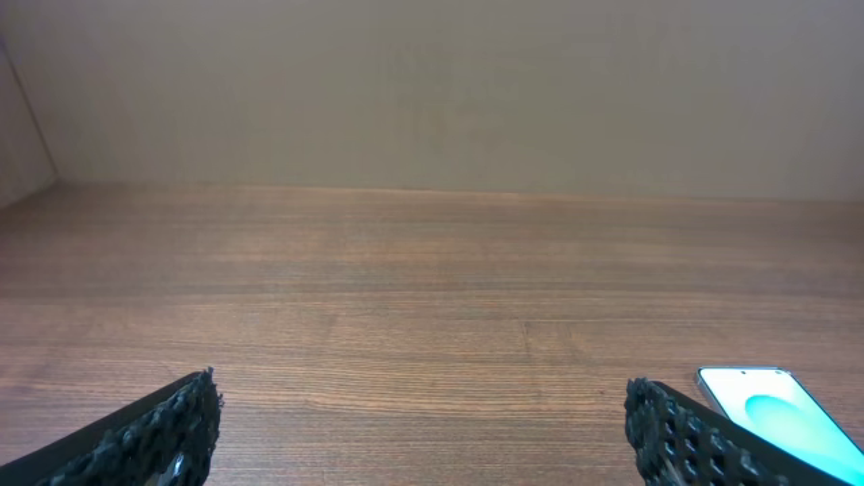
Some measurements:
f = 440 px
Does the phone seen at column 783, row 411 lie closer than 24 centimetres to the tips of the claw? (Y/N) N.
